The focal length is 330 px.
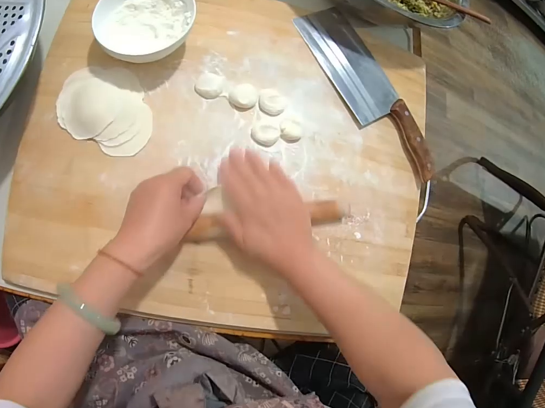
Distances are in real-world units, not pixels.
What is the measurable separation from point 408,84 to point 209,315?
1.575 ft

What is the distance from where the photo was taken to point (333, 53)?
0.47 m

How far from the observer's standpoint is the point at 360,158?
0.47 metres

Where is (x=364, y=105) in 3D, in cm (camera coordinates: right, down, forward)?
(13.7, -14.7, 47.0)

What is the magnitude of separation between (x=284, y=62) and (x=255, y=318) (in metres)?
0.35

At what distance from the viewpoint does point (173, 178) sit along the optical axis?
0.34 metres

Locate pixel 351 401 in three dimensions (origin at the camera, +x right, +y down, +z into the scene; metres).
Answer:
(0.123, 0.287, 0.419)

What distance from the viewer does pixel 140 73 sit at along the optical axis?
1.278ft

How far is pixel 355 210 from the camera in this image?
0.46m

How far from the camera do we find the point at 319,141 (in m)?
0.45

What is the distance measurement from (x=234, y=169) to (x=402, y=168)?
26.3 cm

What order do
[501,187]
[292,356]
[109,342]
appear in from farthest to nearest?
[501,187] → [292,356] → [109,342]

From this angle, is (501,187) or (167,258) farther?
(501,187)

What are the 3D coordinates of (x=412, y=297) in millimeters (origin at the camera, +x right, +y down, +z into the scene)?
(536, 342, 1147)

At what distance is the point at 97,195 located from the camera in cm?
37.2

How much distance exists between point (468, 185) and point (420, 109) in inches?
36.27

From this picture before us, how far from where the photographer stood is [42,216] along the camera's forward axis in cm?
34.9

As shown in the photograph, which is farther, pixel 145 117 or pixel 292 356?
pixel 292 356

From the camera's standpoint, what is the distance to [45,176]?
0.35 metres

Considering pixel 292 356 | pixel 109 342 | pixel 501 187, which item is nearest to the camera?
pixel 109 342

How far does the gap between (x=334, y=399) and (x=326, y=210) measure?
273mm

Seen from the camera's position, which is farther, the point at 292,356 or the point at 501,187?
the point at 501,187

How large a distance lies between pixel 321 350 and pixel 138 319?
0.27 metres
